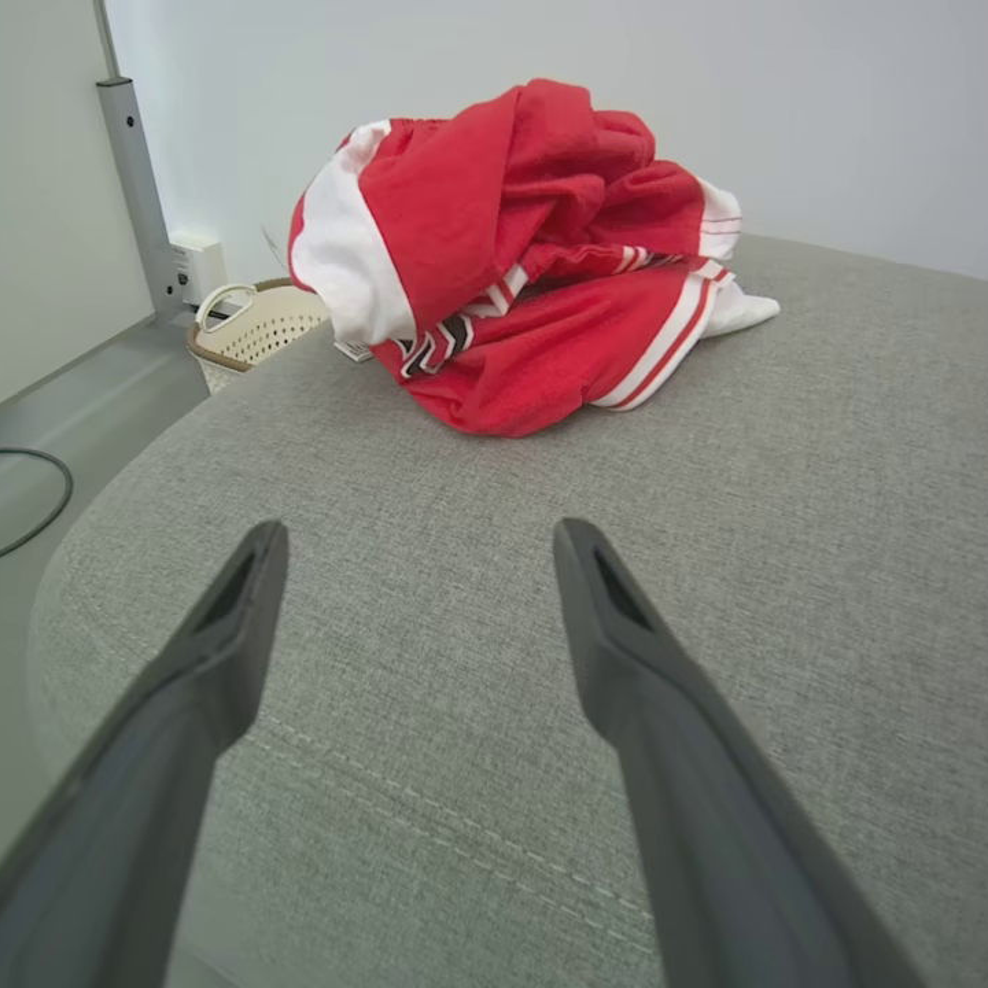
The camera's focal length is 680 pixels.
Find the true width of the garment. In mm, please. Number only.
117
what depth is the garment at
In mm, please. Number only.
253
